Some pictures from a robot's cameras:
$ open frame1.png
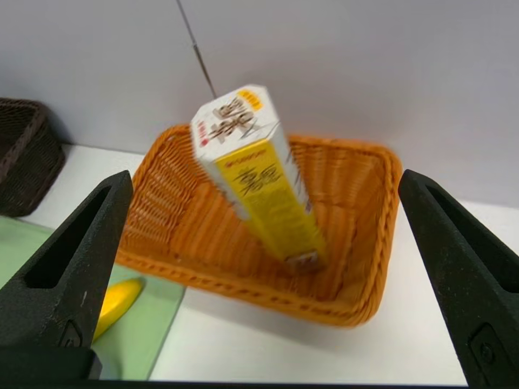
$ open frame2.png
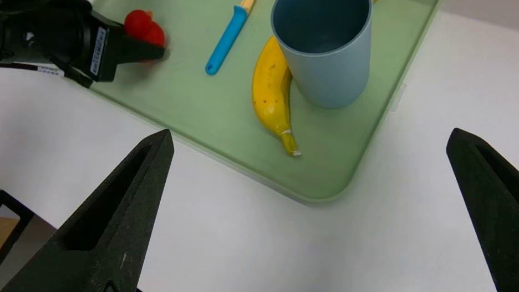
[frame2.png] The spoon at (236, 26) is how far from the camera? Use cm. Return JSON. {"result_cm": 38.6}
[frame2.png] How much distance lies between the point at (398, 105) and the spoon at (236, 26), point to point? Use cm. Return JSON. {"result_cm": 18.6}
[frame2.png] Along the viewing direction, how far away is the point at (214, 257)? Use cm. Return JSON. {"result_cm": 32.7}
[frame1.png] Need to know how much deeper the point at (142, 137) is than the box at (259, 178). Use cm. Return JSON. {"result_cm": 27.9}
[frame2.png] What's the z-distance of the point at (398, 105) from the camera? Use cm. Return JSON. {"result_cm": 32.4}
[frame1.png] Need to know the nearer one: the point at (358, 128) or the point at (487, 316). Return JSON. {"result": "point at (487, 316)"}
